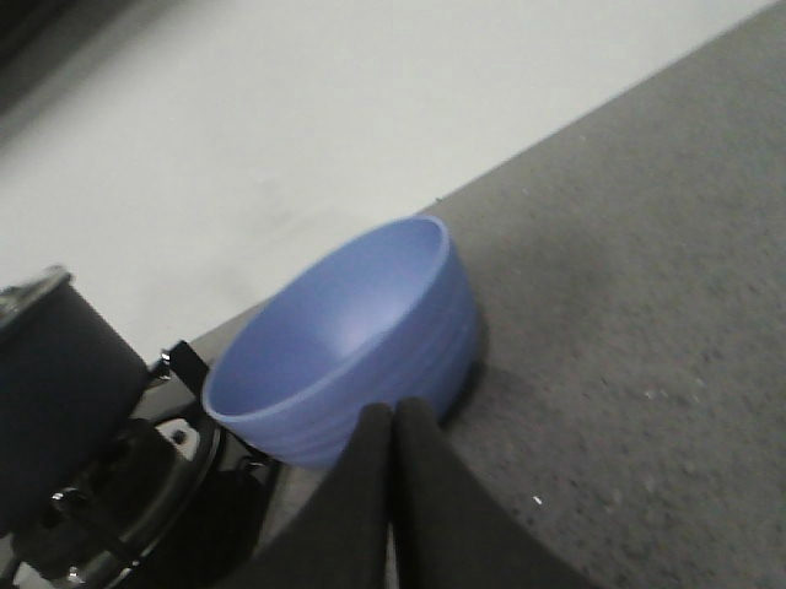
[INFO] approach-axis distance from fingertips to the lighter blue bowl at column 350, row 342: 23.7 centimeters
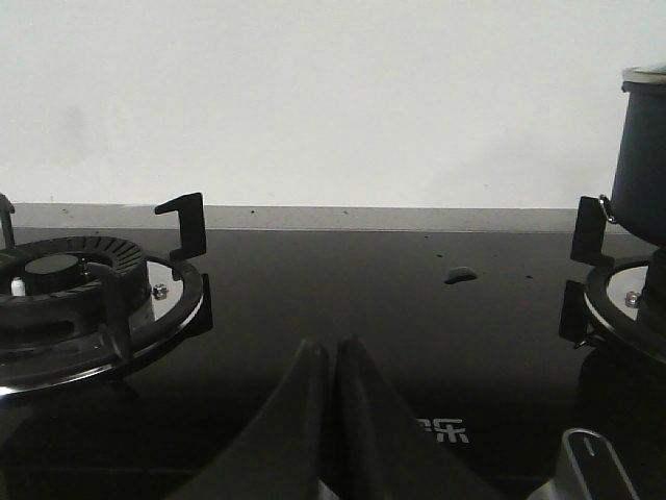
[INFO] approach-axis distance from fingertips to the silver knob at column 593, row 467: 2.4 centimeters
